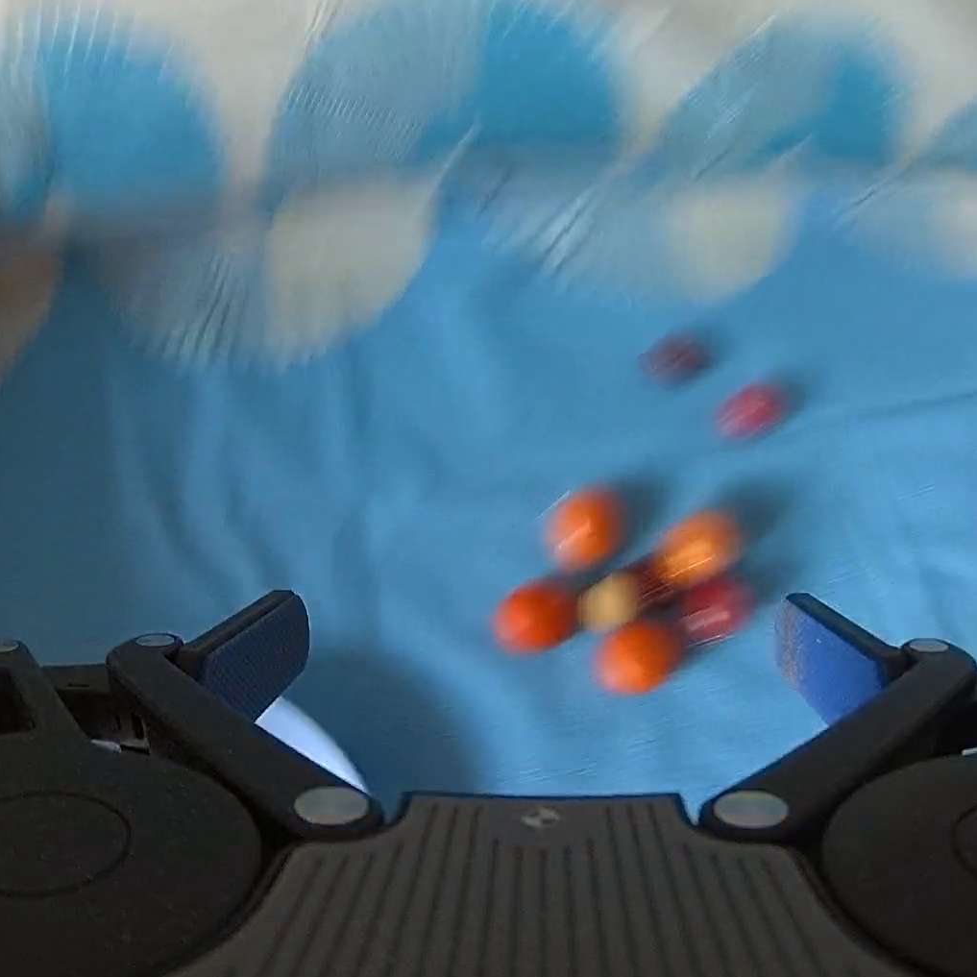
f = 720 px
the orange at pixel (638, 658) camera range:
35.1 cm
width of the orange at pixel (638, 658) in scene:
4.7 cm
